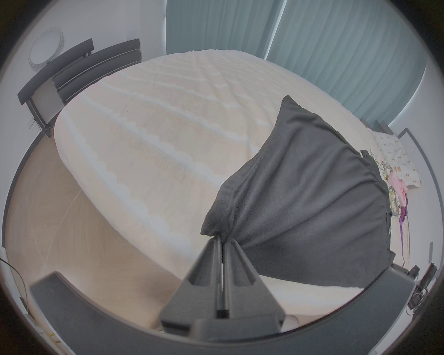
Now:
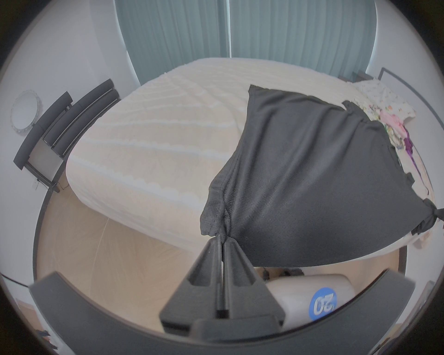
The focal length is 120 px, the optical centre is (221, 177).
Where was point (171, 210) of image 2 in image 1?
[135, 228]
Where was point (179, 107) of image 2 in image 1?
[190, 93]
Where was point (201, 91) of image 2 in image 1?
[221, 84]
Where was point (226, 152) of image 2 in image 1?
[222, 176]
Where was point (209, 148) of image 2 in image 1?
[204, 163]
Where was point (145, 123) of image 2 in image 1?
[145, 100]
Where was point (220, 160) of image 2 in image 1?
[211, 185]
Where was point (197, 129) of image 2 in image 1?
[199, 130]
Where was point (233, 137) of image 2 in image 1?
[237, 157]
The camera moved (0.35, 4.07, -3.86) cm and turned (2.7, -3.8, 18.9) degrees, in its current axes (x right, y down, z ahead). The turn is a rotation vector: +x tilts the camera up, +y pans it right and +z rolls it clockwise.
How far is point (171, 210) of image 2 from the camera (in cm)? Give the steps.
In image 1: (135, 228)
Lens distortion: too large to triangulate
Estimated depth ~ 14.3 cm
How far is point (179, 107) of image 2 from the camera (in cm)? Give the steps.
In image 1: (190, 93)
Lens distortion: too large to triangulate
Estimated depth ~ 27.6 cm
